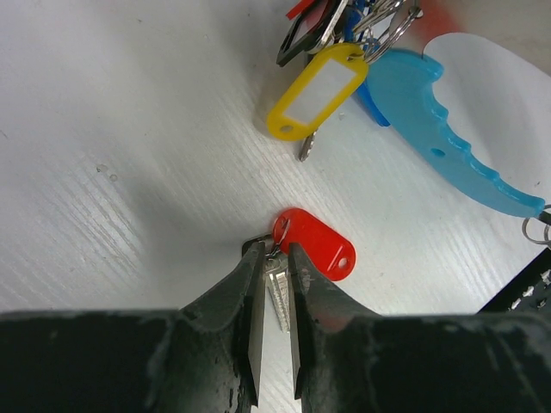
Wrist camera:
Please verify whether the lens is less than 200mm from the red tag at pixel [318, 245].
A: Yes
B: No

A

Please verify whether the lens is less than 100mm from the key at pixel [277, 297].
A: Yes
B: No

B

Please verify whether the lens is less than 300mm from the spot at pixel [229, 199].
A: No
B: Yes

B

